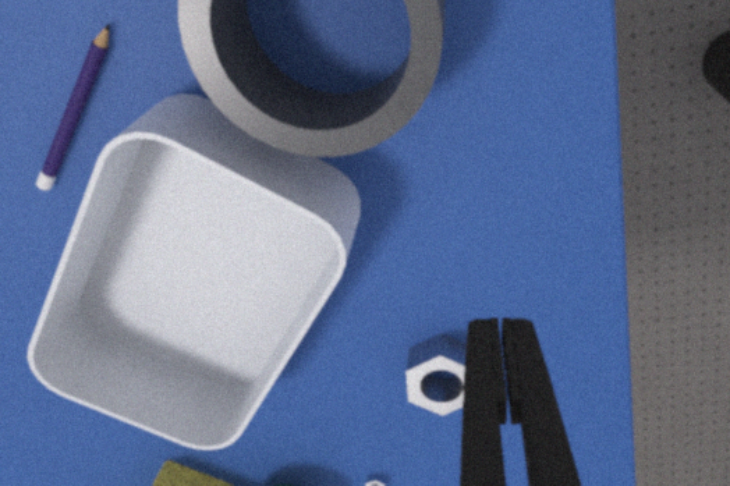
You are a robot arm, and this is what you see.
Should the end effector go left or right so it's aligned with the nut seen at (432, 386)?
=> left
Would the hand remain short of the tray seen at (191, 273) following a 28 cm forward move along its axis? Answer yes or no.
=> no
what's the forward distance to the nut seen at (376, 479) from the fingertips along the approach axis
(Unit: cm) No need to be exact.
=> roughly 18 cm
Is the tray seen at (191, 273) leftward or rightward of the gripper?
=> left
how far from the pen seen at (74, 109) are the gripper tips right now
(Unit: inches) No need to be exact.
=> roughly 10 in
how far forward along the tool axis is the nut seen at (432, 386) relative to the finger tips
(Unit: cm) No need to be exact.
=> roughly 17 cm
